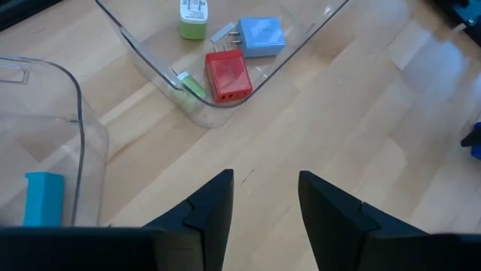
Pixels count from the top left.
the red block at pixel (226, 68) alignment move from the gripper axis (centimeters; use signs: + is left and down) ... 3.1, -3.3
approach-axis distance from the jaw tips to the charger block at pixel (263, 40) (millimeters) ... 248
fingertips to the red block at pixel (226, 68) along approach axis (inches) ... 8.5
